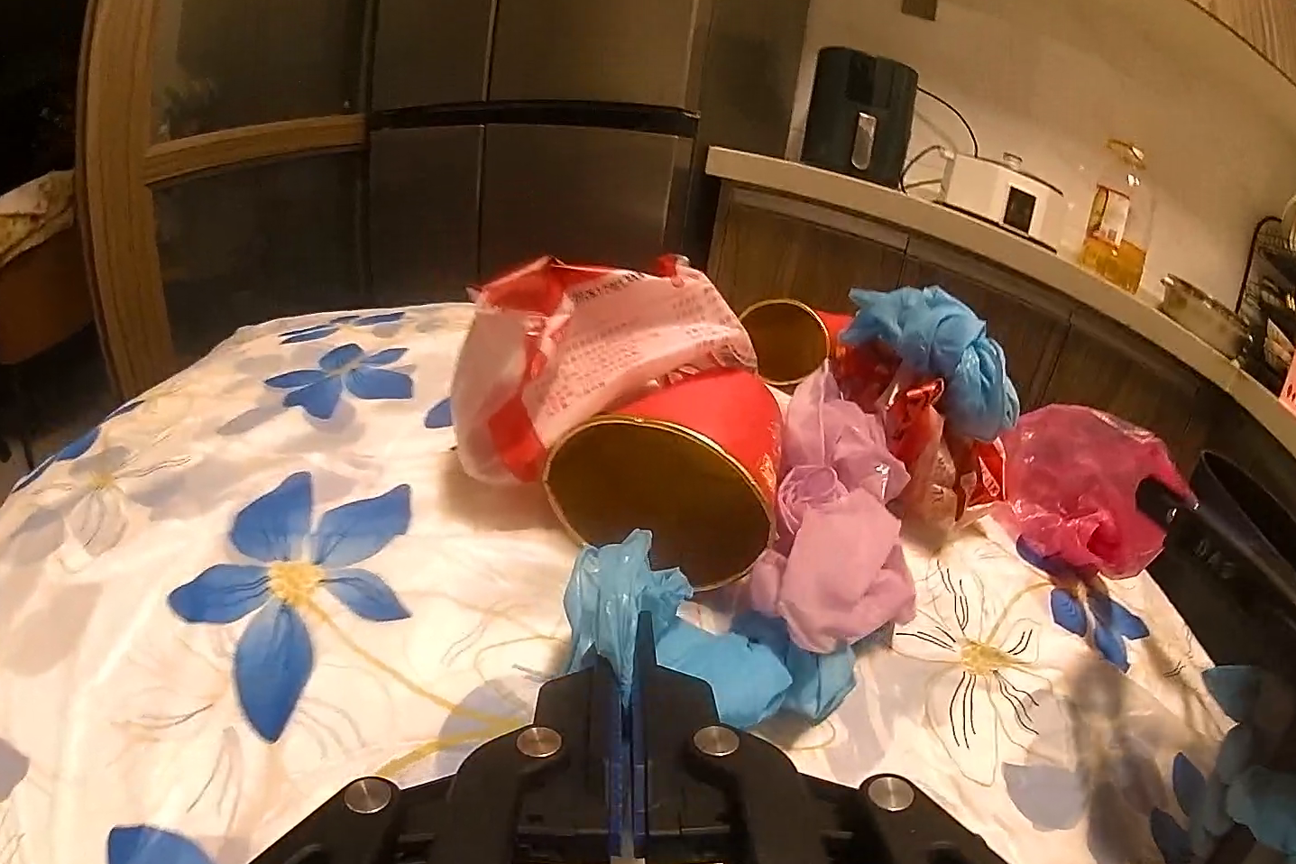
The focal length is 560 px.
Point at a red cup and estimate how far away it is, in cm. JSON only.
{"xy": [681, 463], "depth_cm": 17.1}
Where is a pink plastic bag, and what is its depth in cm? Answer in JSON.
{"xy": [1077, 466], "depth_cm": 22.3}
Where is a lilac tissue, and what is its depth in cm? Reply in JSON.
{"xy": [836, 581], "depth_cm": 15.1}
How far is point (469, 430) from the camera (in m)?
0.188
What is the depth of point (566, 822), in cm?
6.8
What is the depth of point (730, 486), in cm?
16.6
